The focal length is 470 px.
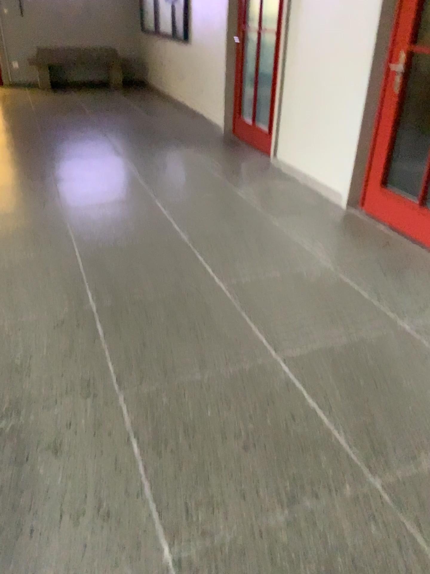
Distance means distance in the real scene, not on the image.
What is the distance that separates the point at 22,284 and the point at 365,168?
244 cm

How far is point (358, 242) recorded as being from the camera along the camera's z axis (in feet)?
10.1

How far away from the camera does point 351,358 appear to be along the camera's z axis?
205 centimetres

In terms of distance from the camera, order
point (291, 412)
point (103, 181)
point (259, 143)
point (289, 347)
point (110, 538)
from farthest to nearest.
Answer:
point (259, 143)
point (103, 181)
point (289, 347)
point (291, 412)
point (110, 538)

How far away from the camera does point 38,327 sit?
2203 millimetres

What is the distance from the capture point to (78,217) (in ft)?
10.9

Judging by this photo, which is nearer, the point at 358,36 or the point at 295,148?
the point at 358,36

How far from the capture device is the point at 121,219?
3301 mm

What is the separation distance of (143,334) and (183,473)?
77 cm

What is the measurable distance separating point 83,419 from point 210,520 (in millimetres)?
606

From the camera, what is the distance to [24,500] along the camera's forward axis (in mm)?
1446

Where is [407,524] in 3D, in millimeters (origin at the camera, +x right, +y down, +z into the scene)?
(567, 714, 1391)

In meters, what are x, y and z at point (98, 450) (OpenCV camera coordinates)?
(-0.39, 0.57, 1.61)

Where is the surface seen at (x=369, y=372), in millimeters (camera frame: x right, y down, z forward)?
(647, 380, 1976)

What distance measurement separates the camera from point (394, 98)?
3258 millimetres

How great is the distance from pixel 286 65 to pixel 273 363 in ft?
10.2

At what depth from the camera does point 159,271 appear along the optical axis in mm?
2680

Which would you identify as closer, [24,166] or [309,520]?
[309,520]

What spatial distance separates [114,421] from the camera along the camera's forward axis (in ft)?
5.64

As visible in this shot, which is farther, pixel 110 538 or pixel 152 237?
pixel 152 237

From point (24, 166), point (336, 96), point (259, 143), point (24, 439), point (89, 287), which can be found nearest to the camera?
point (24, 439)

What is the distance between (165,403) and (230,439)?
0.29 meters

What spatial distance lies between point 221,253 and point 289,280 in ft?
1.59
